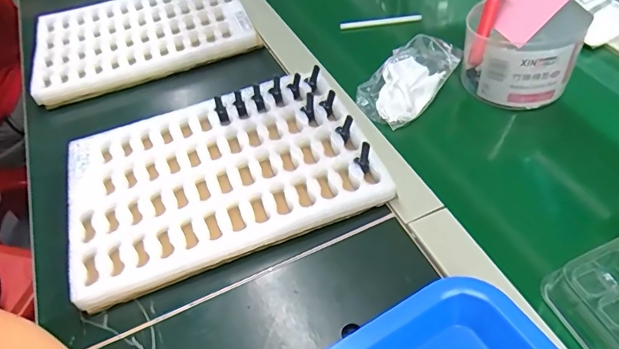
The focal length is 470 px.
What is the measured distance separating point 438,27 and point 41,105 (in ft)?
2.01

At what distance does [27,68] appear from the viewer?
0.58 metres

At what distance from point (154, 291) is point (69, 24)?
0.43 m

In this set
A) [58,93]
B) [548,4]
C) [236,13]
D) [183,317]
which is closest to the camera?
[183,317]

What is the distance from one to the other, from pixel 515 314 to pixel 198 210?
0.26 metres

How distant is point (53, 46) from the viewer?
1.997 ft

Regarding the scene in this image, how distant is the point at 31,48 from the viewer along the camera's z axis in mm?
604

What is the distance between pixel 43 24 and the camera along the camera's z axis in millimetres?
638

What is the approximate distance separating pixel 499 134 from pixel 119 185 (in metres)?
0.42

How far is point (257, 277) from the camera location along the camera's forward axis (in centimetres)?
38.2

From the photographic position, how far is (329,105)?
1.569ft

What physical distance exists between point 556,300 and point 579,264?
30 millimetres

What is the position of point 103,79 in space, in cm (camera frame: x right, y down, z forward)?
(-24.3, -11.3, 55.7)

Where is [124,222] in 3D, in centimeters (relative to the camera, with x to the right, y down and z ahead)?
(-15.9, 4.1, 40.5)

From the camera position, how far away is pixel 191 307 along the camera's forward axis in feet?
1.22

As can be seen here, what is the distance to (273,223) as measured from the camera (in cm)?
39.0

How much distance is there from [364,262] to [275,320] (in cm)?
8.6

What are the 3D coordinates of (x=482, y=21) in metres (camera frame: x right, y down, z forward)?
(0.176, -0.156, 0.481)

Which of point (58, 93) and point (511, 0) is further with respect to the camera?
point (58, 93)

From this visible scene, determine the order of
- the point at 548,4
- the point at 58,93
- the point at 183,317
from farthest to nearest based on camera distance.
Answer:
the point at 58,93 → the point at 548,4 → the point at 183,317

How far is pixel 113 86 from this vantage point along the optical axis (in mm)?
562

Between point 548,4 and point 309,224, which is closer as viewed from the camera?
point 309,224

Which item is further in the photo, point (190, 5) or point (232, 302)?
point (190, 5)
